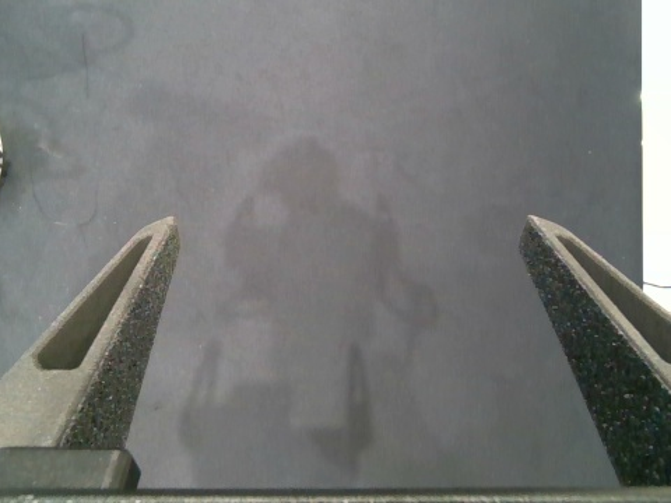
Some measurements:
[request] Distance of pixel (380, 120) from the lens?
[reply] It's 15 in away.
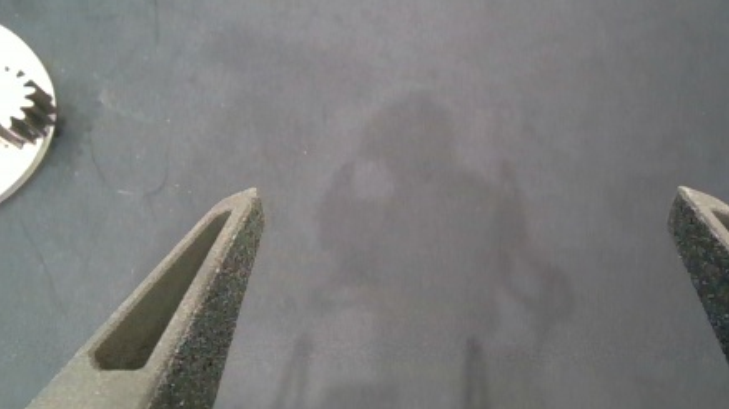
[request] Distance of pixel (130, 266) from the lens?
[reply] It's 13 in away.
